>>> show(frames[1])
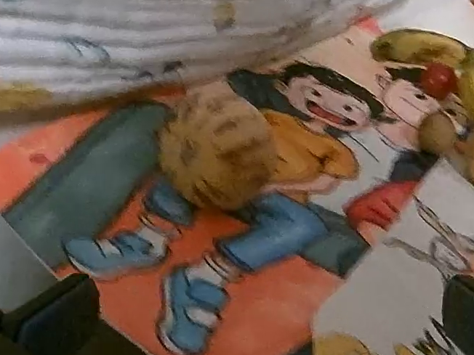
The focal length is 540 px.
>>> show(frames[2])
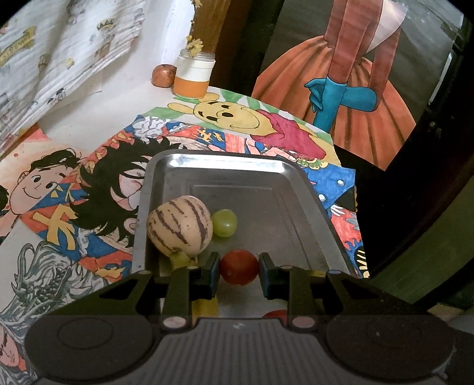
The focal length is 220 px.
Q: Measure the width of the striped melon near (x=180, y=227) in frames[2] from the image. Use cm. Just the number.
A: 4.9
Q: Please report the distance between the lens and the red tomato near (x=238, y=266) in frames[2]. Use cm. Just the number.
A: 13.6
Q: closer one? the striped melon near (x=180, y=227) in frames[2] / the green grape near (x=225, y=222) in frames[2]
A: striped melon
